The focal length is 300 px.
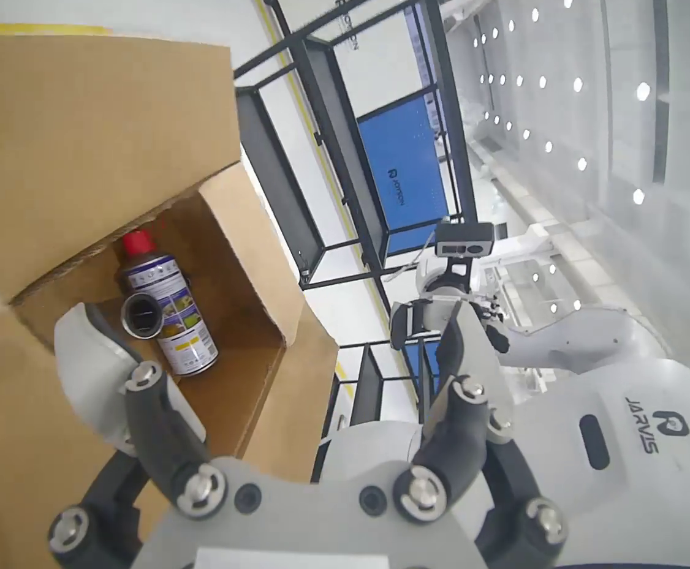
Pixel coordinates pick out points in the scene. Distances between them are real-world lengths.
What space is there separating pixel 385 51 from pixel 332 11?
216.5 centimetres

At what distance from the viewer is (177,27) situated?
137.7 cm

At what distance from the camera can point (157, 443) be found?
6.1 cm

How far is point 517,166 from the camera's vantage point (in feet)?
20.012

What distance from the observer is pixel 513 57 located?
205.76 inches

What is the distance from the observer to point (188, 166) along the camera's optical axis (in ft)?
0.855

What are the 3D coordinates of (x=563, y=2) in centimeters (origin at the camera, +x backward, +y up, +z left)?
(-448.8, 438.0, -342.0)

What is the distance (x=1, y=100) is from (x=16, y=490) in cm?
19.2

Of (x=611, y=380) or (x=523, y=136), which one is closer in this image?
(x=611, y=380)

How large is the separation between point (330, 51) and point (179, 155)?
1067 mm

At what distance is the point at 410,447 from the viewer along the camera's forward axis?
51.3cm

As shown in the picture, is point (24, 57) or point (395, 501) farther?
point (24, 57)

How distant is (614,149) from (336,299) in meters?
5.361

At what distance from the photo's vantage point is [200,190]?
0.913 feet

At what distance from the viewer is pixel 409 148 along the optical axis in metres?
2.852

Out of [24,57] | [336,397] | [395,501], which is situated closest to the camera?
[395,501]

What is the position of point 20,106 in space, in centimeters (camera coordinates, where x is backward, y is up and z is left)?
(-12.4, 9.4, 16.7)

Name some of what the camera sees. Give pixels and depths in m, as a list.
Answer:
- blue panel (414, 172): 2.952 m
